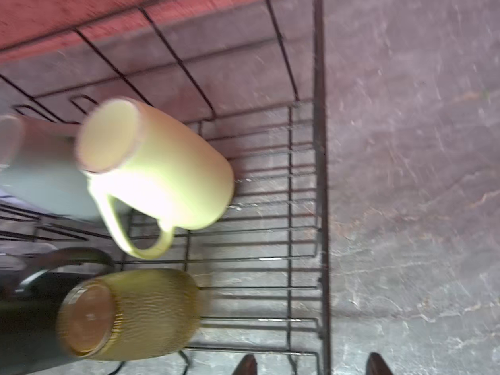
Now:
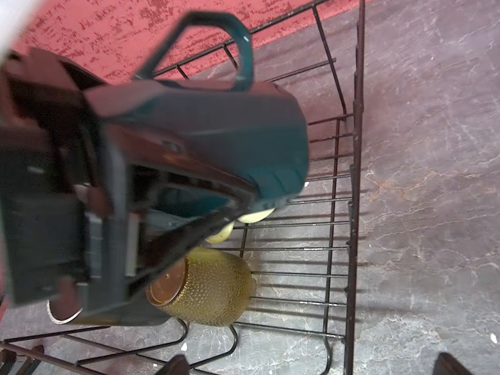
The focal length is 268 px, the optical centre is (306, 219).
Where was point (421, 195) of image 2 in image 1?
[360, 234]
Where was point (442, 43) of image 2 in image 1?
[391, 57]
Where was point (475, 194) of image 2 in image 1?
[412, 238]
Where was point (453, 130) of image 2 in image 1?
[395, 163]
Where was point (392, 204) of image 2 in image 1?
[330, 242]
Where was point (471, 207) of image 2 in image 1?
[407, 253]
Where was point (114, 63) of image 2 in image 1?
out of view
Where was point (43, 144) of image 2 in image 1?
moved
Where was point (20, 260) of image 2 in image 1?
moved
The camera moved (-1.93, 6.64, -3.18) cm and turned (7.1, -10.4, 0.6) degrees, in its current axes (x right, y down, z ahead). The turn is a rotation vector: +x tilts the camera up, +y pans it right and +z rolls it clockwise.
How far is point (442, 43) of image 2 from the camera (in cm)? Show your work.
Same point in image 1: (391, 57)
Lens distortion: small, but non-square pixels can throw off triangulation
Depth ≈ 32.5 cm
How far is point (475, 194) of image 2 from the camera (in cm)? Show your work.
Same point in image 1: (412, 238)
Lens distortion: small
Without the rotation = (412, 238) rotated by (-7.1, 10.4, -0.6) degrees = (476, 274)
Parallax in y = 274 - 194 = 80 px
Pixels from centre = 274 - 219 = 55 px
Depth = (focal length * move down - pixels from centre * move ahead) / parallax = (268 * 6.64 - 55 * (-3.18)) / 80 = (1779.52 - (-174.9)) / 80 = 1954.42 / 80 = 24.4 cm
